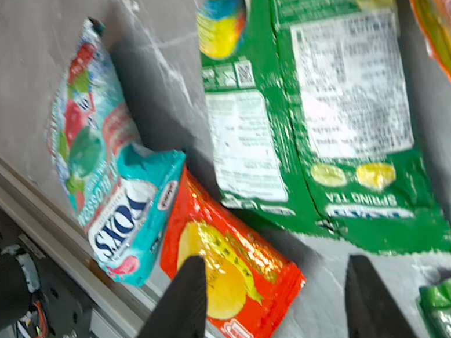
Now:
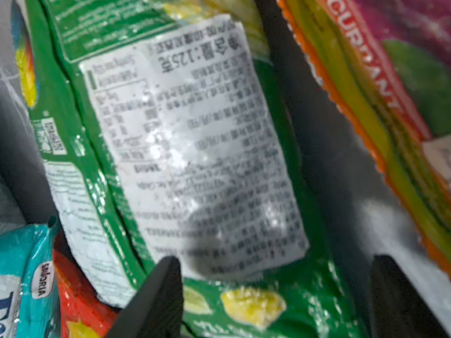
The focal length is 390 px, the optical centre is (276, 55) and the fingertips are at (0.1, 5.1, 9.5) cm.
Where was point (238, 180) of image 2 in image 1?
[380, 99]
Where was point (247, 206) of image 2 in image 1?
[382, 115]
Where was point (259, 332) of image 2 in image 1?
[377, 192]
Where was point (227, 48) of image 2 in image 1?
[386, 26]
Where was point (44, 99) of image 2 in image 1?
[244, 49]
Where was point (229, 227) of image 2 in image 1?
[371, 125]
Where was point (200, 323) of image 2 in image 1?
[330, 195]
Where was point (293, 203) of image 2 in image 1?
[408, 116]
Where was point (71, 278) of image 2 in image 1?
[201, 189]
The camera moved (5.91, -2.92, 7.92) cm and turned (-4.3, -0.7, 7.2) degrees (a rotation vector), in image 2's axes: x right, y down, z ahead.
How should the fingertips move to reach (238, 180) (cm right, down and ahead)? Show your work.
In image 1: (380, 99)
Lens distortion: small
With the camera's turn undone = (380, 99) rotated by (4.3, 0.7, -7.2) degrees = (388, 56)
Parallax in x = 388 - 238 = 150 px
Pixels from centre = 388 - 276 = 112 px
Depth = (focal length · move right - pixels from centre · move ahead) / parallax = (390 · 5.91 - 112 · 7.92) / 150 = (2304.9 - 887.04) / 150 = 1417.86 / 150 = 9.5 cm
Right of the camera ≈ -0.9 cm
Down from the camera ≈ 2.8 cm
From the fingertips = (right, down, depth) - fingertips = (-0.9, 2.8, 9.5) - (0.1, 5.1, 9.5) = (-1.0, -2.3, 0.0) cm
If I closed now, would that point be between the fingertips? no
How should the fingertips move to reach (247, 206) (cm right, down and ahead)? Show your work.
In image 1: (382, 115)
Lens distortion: small
With the camera's turn undone = (382, 115) rotated by (4.3, 0.7, -7.2) degrees = (391, 72)
Parallax in x = 391 - 247 = 144 px
Pixels from centre = 391 - 276 = 115 px
Depth = (focal length · move right - pixels from centre · move ahead) / parallax = (390 · 5.91 - 115 · 7.92) / 144 = (2304.9 - 910.8) / 144 = 1394.1 / 144 = 9.7 cm
Right of the camera ≈ -0.7 cm
Down from the camera ≈ 3.5 cm
From the fingertips = (right, down, depth) - fingertips = (-0.7, 3.5, 9.7) - (0.1, 5.1, 9.5) = (-0.8, -1.6, 0.2) cm
If I closed now, would that point be between the fingertips? maybe
